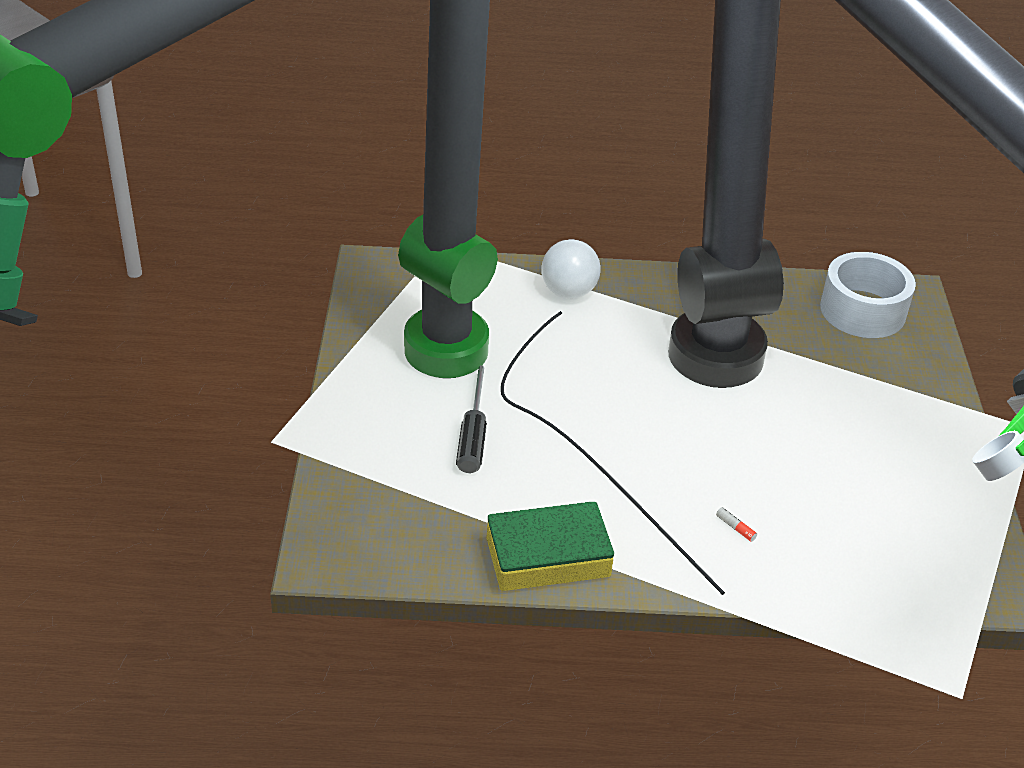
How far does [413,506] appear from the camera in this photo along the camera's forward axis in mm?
1365

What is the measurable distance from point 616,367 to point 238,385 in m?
1.227

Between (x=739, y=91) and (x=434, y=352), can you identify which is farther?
(x=434, y=352)

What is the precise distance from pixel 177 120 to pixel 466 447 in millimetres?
2110

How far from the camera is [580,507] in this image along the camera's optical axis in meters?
1.328

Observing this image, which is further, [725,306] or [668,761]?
[668,761]

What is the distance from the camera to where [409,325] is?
151.4cm

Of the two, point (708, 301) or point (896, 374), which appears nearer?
point (708, 301)

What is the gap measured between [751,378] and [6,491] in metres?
1.406

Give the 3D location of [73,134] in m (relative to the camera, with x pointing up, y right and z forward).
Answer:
(0.562, -0.987, 3.198)

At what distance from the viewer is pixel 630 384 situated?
1512 millimetres

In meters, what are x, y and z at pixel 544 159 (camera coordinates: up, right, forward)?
(0.507, 0.073, 3.207)

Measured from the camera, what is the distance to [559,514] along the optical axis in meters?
1.320

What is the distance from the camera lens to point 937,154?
3.296 metres

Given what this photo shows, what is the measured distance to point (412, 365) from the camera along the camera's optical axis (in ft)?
4.956

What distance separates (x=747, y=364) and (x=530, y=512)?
322mm

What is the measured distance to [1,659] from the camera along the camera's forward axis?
6.946ft
